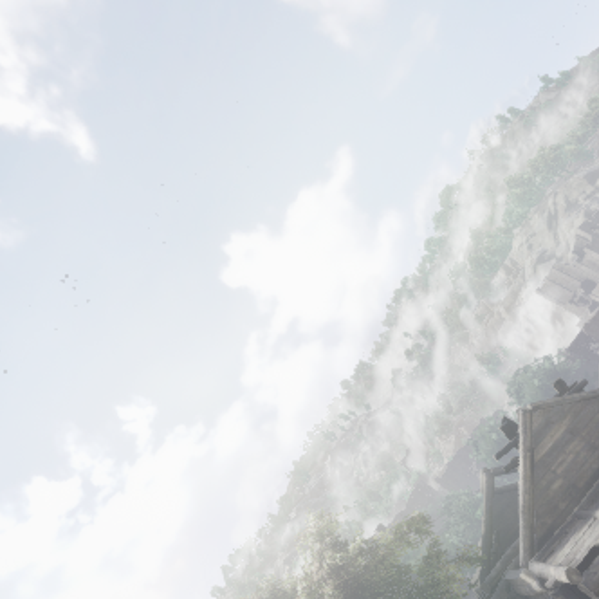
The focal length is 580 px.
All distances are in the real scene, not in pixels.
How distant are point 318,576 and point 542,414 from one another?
11315 millimetres

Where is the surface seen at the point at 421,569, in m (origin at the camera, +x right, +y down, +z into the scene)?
(5.64, 12.95, 27.07)

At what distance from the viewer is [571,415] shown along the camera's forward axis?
20.3 meters

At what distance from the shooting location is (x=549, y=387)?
72060mm

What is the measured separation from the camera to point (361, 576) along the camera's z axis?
26.6 m

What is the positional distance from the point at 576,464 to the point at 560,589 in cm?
410

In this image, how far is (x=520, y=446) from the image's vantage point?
65.8 ft

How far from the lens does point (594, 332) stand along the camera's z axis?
72.7 m

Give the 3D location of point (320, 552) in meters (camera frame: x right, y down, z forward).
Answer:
(0.88, 12.23, 26.76)

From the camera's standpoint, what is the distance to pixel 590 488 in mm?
19173

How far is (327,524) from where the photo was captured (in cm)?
2798

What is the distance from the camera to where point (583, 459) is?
64.4 feet

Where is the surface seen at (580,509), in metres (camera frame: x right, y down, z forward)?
(8.63, 6.71, 18.56)

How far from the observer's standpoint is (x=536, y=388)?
72068 mm
